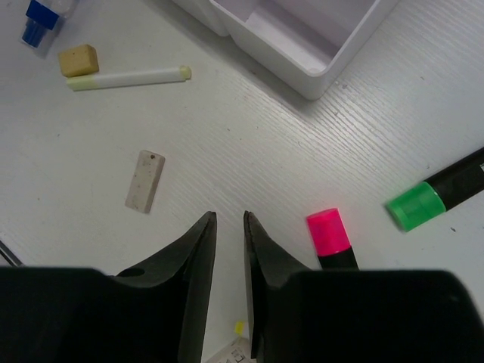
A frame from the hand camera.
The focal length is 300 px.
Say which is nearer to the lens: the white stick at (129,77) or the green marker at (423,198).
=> the green marker
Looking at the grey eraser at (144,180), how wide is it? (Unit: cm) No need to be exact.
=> 2 centimetres
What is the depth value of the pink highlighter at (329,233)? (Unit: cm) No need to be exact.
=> 23 centimetres
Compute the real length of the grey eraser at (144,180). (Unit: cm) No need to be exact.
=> 5 centimetres
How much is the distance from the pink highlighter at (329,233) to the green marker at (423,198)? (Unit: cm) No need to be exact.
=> 7 centimetres
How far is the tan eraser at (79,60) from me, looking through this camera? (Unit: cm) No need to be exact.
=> 27 centimetres
